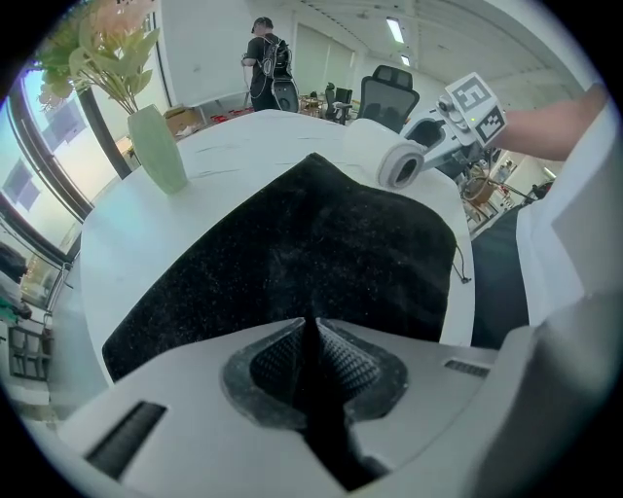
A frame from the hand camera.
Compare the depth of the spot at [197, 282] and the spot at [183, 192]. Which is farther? The spot at [183, 192].
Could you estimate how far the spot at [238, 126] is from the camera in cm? 31.8 cm.
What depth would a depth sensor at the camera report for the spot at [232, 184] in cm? 18.4 cm.
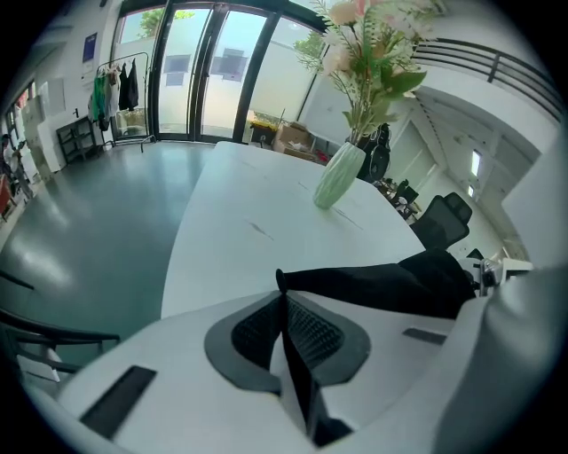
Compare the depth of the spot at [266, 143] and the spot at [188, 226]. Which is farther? The spot at [266, 143].
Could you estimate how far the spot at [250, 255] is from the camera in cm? 14.7 cm.
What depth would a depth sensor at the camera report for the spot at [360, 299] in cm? 13.9 cm.
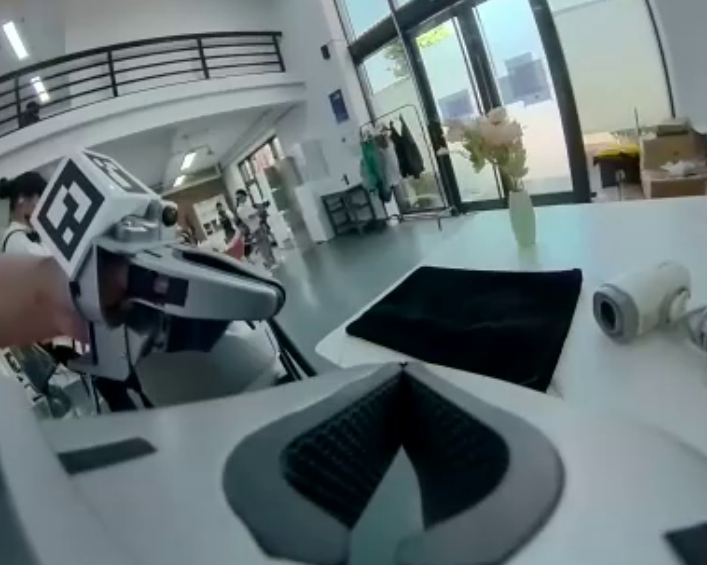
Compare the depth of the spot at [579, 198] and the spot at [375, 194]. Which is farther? The spot at [375, 194].
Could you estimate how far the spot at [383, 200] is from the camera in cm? 366.9 cm.
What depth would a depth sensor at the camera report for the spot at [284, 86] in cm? 375.7 cm.
